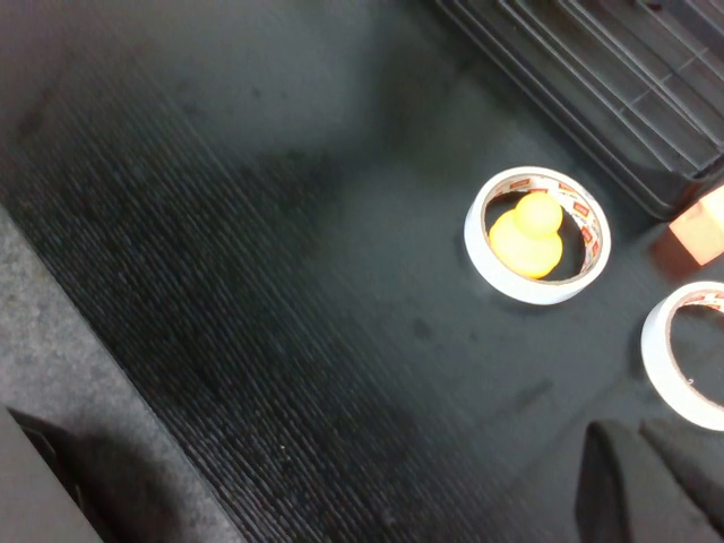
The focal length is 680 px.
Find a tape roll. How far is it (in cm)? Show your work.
Position in the image: (574, 198)
Edges: (485, 184), (585, 285)
Size in the image = sqrt((585 - 485)^2 + (285 - 184)^2) = 142 px
True size ≈ 9.1 cm
Distance from the camera = focal length * true size / size in the image = 680 * 9.1 / 142 = 43.6 cm
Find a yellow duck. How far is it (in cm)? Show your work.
Position in the image: (524, 238)
Edges: (505, 264), (560, 209)
Size in the image = sqrt((560 - 505)^2 + (264 - 209)^2) = 78 px
True size ≈ 4.8 cm
Distance from the camera = focal length * true size / size in the image = 680 * 4.8 / 78 = 41.8 cm
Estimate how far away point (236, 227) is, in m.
0.432
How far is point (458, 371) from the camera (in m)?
0.417
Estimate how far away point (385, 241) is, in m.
0.446
